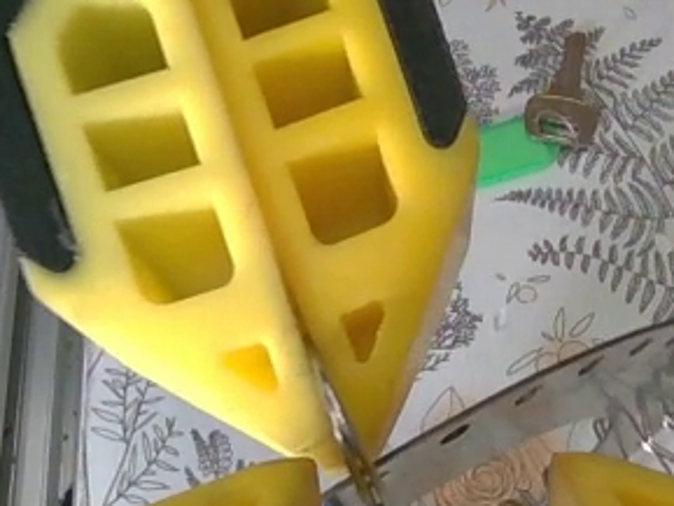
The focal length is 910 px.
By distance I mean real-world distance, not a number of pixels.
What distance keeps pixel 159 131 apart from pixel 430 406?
0.597ft

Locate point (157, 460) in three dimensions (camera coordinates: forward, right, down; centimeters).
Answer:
(27.1, -5.0, 5.8)

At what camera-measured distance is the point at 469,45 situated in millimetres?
329

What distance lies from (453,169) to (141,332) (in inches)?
1.48

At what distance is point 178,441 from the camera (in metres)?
0.273

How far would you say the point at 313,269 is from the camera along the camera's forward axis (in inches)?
3.92

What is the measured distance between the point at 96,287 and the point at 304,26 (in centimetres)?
3.5

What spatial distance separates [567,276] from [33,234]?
20.9 centimetres

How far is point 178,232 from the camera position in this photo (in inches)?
3.98

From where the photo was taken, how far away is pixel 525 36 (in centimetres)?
32.7

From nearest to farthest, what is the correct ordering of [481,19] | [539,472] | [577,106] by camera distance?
[539,472], [577,106], [481,19]

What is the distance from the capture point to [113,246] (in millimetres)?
98

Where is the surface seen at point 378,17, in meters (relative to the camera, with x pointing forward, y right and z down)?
(0.099, 0.005, -0.026)

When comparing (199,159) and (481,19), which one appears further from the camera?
(481,19)

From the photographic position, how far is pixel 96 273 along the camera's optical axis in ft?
0.323

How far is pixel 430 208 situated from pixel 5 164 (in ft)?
0.148

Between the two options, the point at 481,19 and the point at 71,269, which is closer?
the point at 71,269

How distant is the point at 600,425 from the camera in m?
0.252

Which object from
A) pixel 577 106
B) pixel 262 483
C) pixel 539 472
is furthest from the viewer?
pixel 577 106

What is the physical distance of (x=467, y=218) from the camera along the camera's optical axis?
104 mm

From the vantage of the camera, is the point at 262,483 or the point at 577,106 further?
the point at 577,106

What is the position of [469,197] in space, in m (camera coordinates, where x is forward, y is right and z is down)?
(0.103, 0.015, -0.006)
